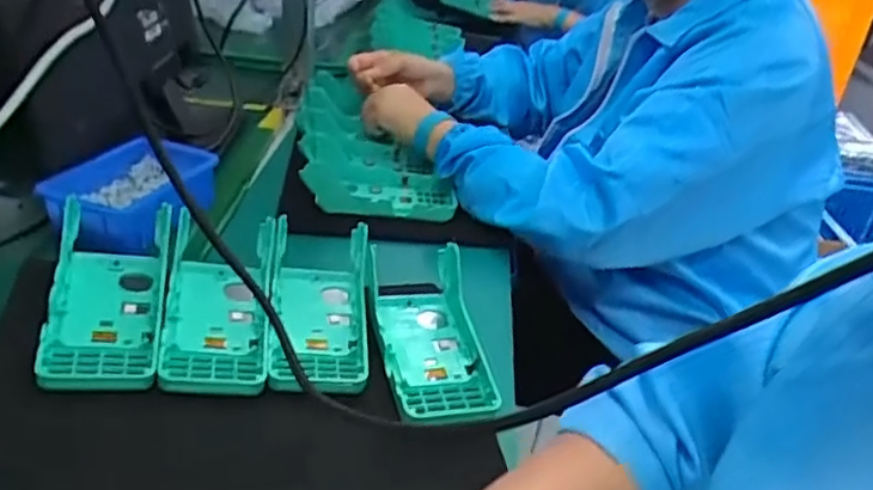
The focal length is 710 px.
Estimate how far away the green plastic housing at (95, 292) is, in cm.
53.6
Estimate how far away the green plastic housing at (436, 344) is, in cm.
56.6
